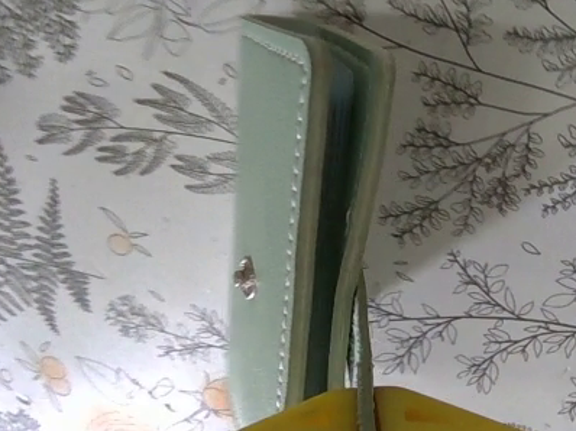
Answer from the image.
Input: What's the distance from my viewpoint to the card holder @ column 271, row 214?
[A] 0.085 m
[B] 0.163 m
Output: B
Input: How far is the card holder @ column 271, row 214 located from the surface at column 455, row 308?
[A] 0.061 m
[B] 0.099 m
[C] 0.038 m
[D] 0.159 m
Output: A
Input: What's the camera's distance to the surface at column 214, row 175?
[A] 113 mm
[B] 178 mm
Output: B
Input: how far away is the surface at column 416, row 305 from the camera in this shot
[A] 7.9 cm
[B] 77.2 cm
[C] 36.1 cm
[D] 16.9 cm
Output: D
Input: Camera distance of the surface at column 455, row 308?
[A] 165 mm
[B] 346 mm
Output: A
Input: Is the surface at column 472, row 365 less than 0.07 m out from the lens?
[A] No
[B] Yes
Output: A
